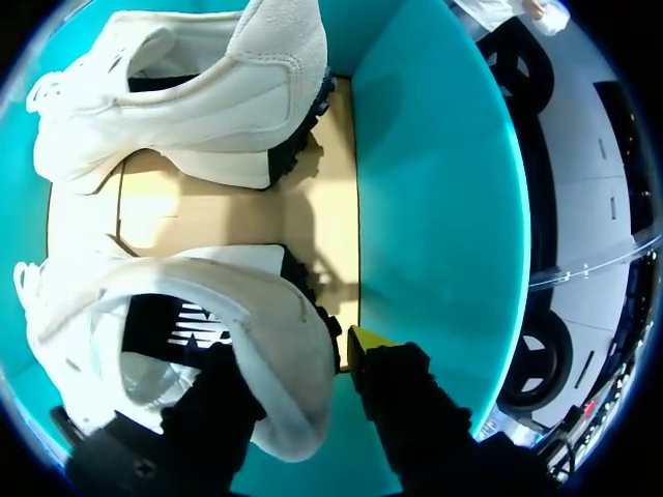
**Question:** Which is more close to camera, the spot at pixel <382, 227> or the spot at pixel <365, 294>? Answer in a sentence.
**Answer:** Between the spot at pixel <382, 227> and the spot at pixel <365, 294>, the one more in the foreground is the spot at pixel <382, 227>.

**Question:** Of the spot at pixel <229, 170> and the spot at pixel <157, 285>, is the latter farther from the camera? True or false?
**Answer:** False

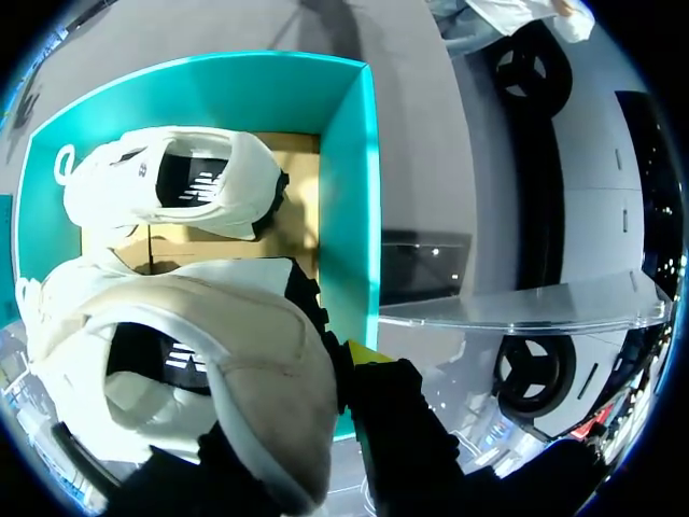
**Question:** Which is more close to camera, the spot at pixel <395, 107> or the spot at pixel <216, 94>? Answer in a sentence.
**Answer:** Between the spot at pixel <395, 107> and the spot at pixel <216, 94>, the one more in the foreground is the spot at pixel <216, 94>.

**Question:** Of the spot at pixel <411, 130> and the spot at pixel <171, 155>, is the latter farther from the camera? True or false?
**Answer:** False

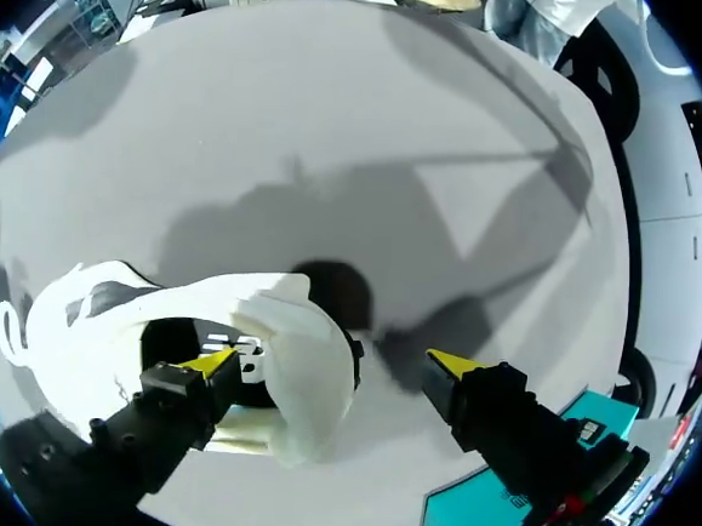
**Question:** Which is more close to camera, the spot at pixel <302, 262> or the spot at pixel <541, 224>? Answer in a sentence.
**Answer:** Between the spot at pixel <302, 262> and the spot at pixel <541, 224>, the one more in the foreground is the spot at pixel <302, 262>.

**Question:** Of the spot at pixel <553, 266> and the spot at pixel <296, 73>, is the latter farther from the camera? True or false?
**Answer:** False

